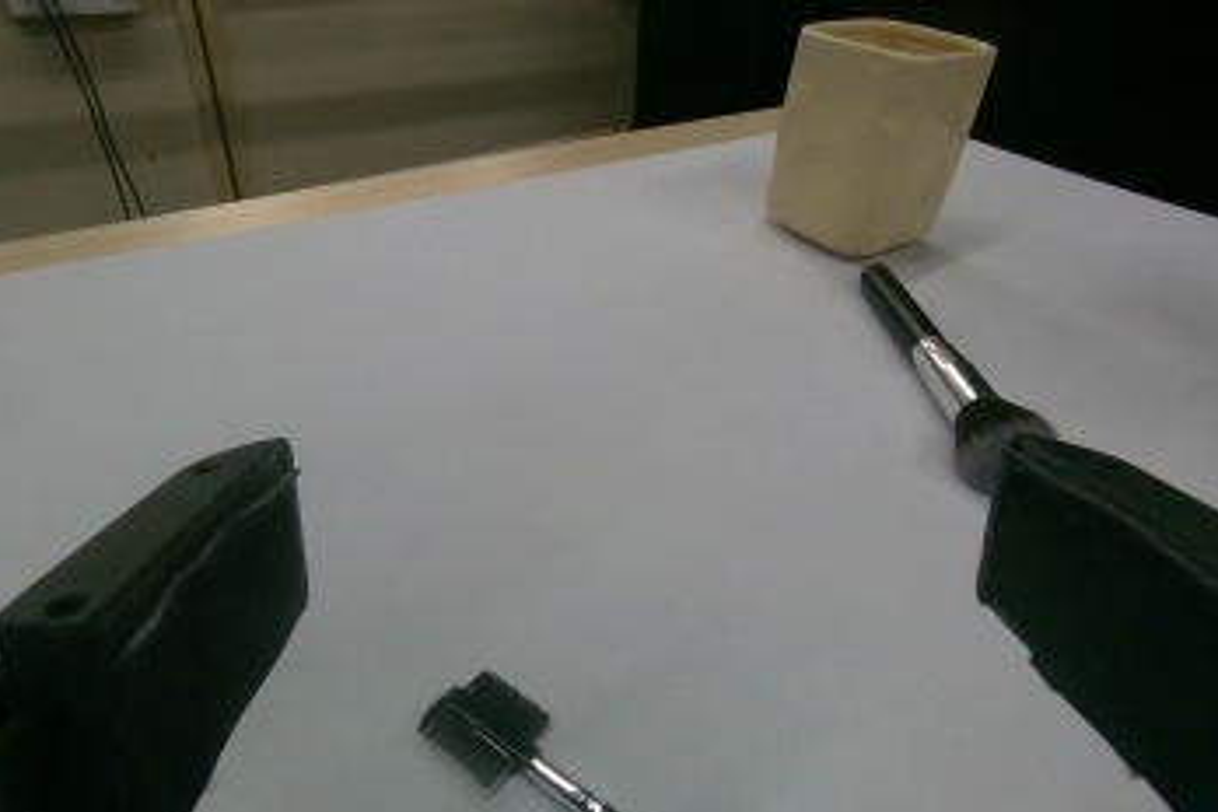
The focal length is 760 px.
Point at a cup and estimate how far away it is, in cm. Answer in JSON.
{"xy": [890, 78], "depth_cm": 36.7}
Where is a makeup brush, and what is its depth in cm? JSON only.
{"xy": [992, 421], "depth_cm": 27.6}
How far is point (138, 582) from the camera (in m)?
0.064
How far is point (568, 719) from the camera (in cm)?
20.1
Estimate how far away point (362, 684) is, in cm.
20.6
